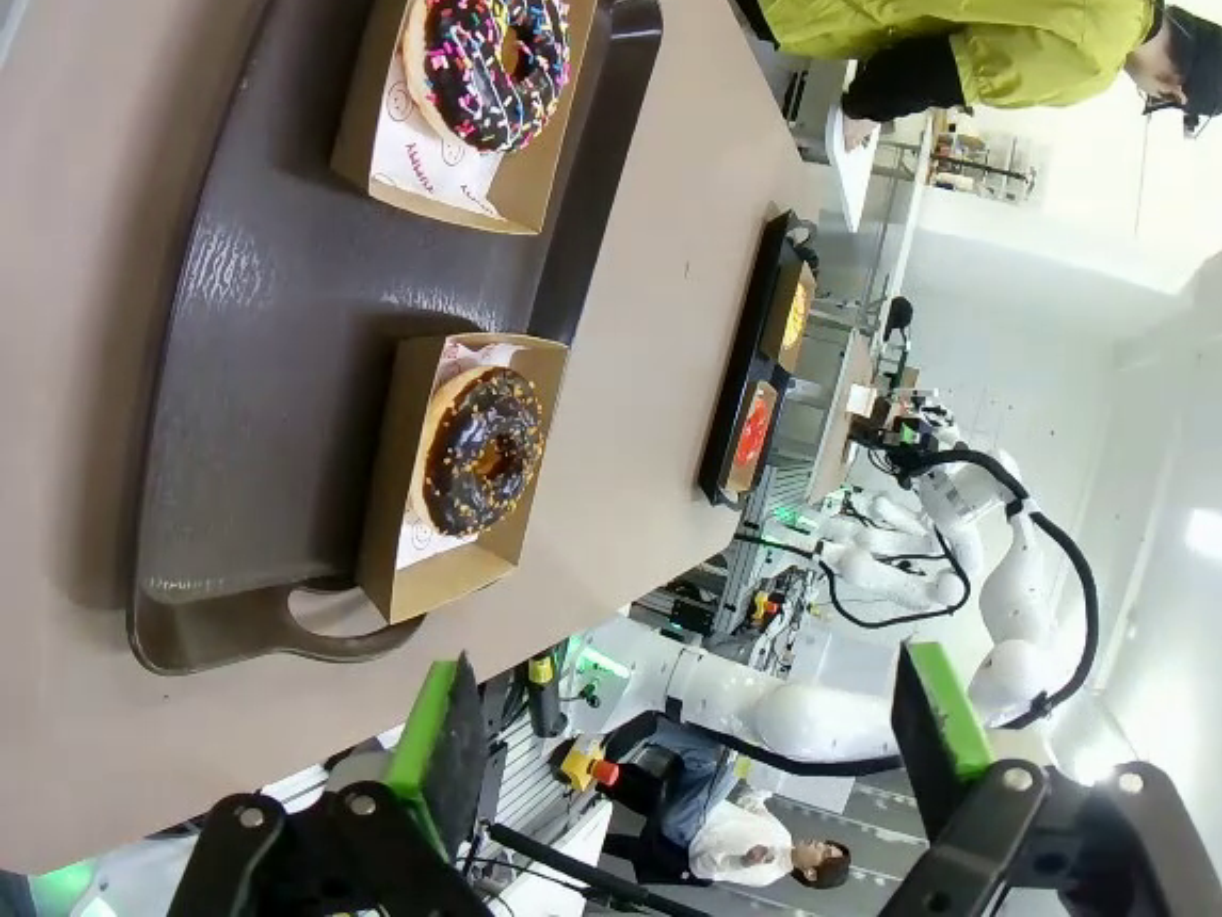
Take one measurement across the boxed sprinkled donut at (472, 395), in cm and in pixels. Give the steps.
True size ≈ 14.6 cm
Opposite edges: (431, 609), (485, 335)
Apparent size = √((485 − 431)² + (609 − 335)²) = 279 px
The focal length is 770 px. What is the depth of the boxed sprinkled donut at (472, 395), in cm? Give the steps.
Distance from the camera = focal length × true size ÷ apparent size = 770 × 14.6 ÷ 279 = 40.3 cm
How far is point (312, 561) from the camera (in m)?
0.332
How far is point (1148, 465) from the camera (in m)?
3.719
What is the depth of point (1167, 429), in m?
3.591
